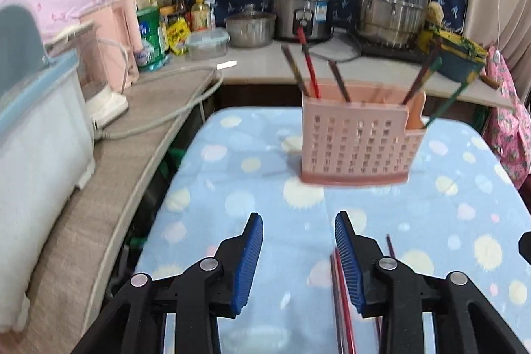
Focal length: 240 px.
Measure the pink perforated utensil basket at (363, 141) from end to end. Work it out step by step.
Real size ≈ 15.7 cm
Opposite edges: (362, 185), (364, 82)
Size in pixels = √((364 − 362)² + (185 − 82)²) = 103 px
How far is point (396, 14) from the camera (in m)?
0.658
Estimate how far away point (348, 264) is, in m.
0.089
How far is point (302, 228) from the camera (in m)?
0.316
